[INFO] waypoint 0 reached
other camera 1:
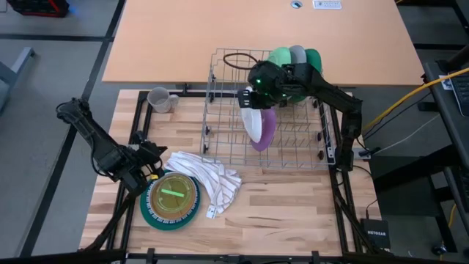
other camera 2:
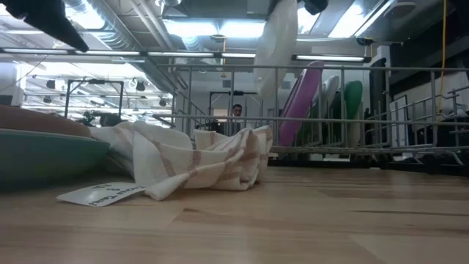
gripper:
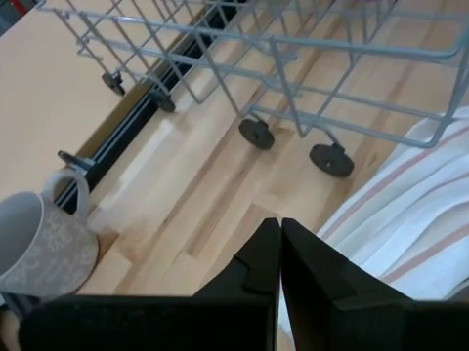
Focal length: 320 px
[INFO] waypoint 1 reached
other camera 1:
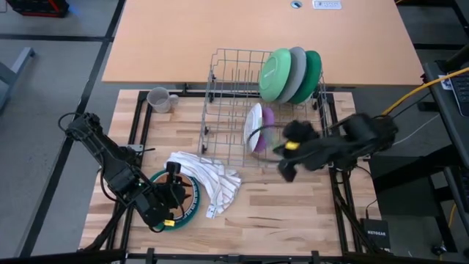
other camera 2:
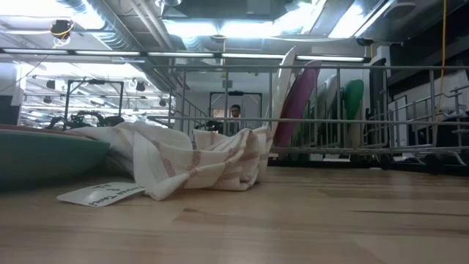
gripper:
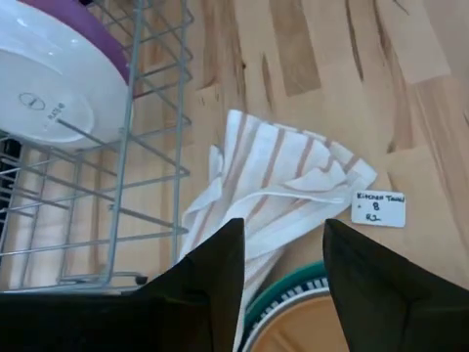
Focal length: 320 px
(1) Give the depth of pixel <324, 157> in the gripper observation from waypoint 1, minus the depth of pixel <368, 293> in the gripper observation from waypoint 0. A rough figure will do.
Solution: 0.26 metres
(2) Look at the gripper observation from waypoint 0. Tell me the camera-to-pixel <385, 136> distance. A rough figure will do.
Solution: 0.32 metres
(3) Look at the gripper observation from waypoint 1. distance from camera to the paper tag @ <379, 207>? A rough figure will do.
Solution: 0.31 metres
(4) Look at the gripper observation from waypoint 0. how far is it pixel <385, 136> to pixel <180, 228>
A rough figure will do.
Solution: 0.24 metres
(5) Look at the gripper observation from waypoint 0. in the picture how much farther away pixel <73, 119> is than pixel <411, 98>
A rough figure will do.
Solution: 0.23 metres
